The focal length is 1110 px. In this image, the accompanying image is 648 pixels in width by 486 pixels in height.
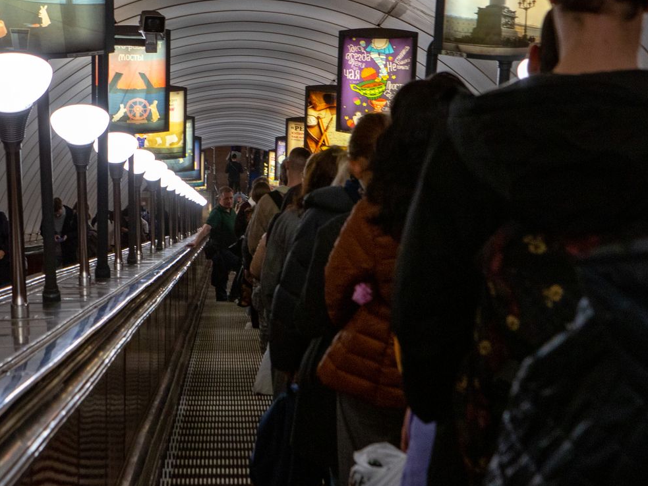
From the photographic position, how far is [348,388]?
13.1 ft

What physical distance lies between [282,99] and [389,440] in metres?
42.0

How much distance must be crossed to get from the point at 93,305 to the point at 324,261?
9.26 feet

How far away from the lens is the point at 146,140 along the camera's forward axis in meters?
23.6

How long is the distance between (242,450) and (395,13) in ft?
63.8

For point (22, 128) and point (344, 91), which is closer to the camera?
point (22, 128)

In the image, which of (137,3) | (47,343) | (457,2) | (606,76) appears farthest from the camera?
(137,3)

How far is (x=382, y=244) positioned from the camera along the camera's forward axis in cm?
387

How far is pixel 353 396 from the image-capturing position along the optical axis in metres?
4.09

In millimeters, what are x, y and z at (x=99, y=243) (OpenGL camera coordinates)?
(-2608, -11, -12807)

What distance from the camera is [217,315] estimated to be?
20296mm

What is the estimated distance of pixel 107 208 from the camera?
13423mm

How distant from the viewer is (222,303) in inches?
949

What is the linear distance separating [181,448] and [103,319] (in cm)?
322

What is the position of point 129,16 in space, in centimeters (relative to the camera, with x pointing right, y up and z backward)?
(-486, 568, -2733)

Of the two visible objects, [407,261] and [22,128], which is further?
[22,128]

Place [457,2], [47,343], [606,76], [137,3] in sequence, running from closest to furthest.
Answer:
[606,76]
[47,343]
[457,2]
[137,3]

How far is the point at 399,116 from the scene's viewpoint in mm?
3252

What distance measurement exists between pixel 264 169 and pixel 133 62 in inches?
2274

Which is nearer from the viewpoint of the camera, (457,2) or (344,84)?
(457,2)

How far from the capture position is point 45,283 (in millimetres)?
7704

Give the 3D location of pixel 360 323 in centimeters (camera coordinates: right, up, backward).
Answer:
(13, -28, -399)

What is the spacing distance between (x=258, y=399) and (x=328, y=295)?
674 centimetres
